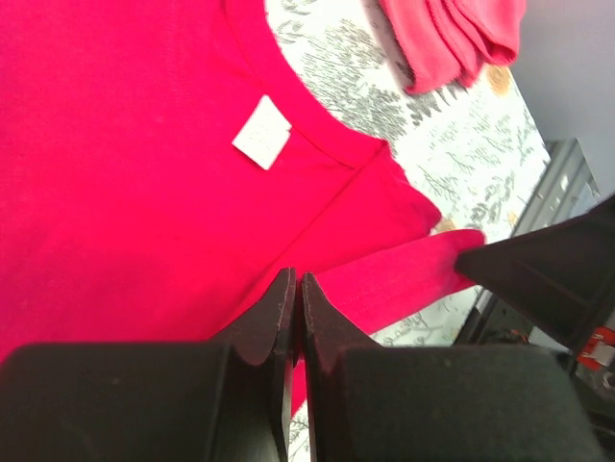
Between the spot at (438, 406) and the spot at (604, 314), the one that lies farther from the camera is the spot at (604, 314).
Taking depth into account, the spot at (438, 406) and the spot at (157, 86) are 204 mm apart.
From where the picture was taken, the spot at (547, 125) is about 449 mm away.
The spot at (38, 316) lies at roughly 166 mm from the camera.
